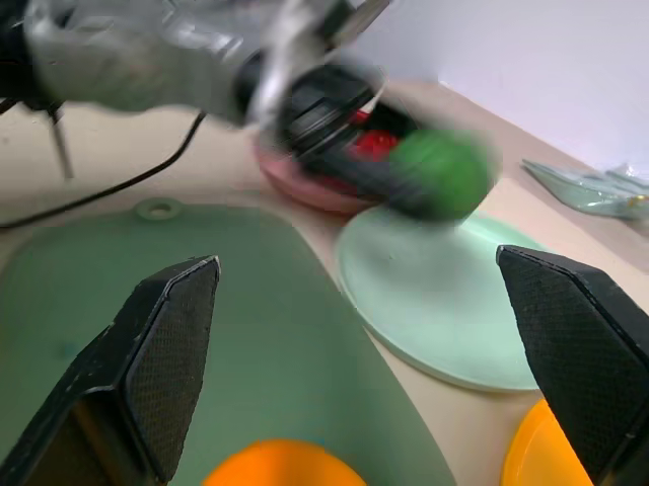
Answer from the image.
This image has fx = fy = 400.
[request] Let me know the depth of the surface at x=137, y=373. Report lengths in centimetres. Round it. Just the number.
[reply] 6
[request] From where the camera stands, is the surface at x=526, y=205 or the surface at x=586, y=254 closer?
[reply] surface at x=586, y=254
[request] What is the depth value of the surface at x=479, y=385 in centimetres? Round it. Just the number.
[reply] 24
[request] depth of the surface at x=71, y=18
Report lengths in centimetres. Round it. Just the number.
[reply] 20
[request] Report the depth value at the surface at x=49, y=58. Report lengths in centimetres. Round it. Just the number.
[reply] 21
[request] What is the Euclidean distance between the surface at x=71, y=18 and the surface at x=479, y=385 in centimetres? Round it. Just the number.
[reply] 30
